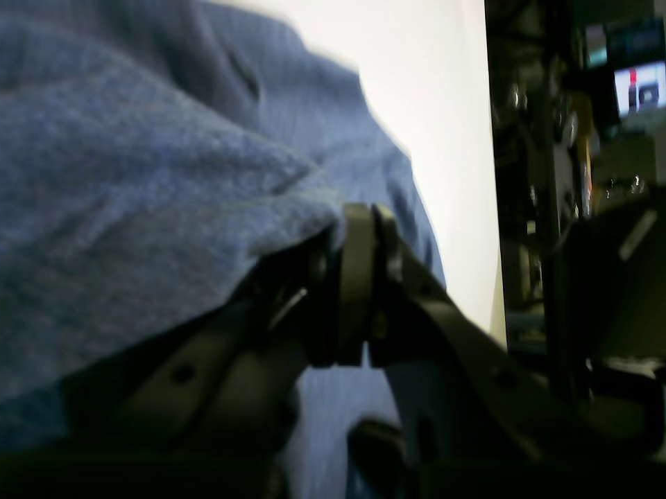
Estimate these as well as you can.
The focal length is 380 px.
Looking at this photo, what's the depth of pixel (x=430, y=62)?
About 47 cm.

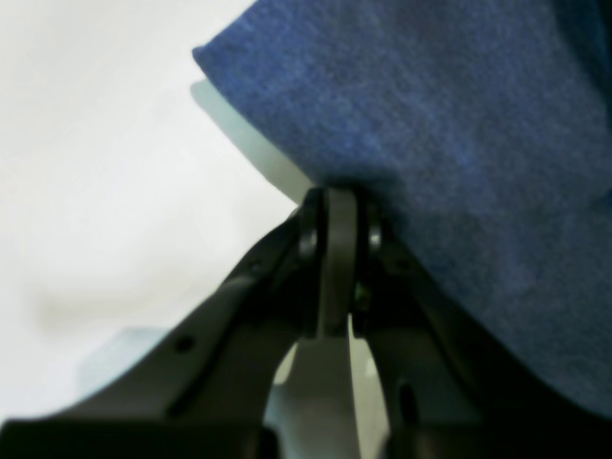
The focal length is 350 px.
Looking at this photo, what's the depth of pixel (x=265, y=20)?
About 10 cm.

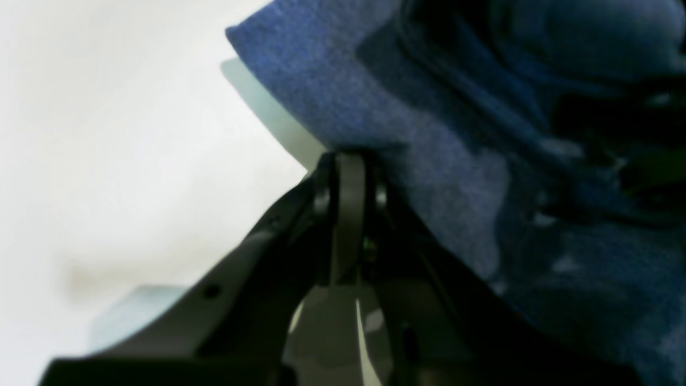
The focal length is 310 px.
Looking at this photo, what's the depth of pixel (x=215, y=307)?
About 6 cm.

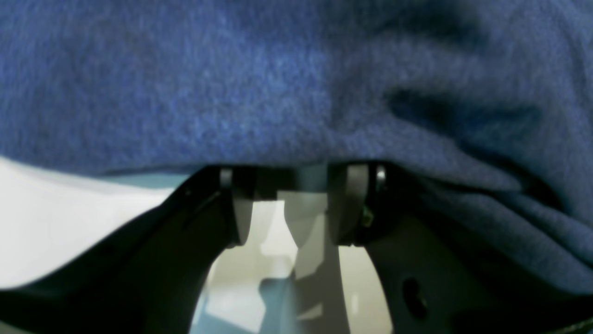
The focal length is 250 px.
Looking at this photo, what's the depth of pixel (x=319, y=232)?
About 12 cm.

